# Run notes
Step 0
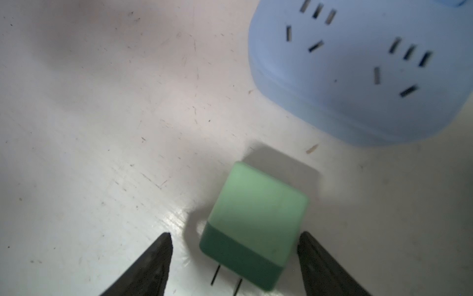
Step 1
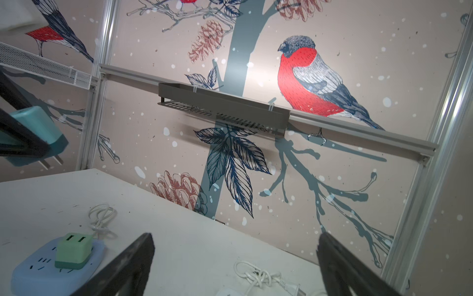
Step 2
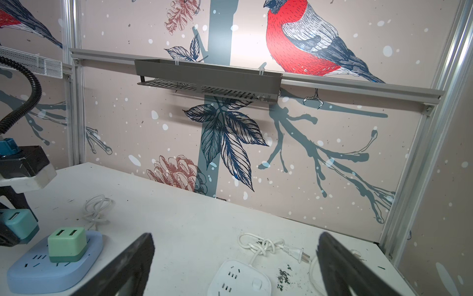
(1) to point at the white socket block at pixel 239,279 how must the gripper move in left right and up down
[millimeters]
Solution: right: 9; down: 246
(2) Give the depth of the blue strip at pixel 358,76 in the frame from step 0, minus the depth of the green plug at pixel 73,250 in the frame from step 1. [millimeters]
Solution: -204
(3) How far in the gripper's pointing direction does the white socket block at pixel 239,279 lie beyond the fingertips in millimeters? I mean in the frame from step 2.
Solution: 103
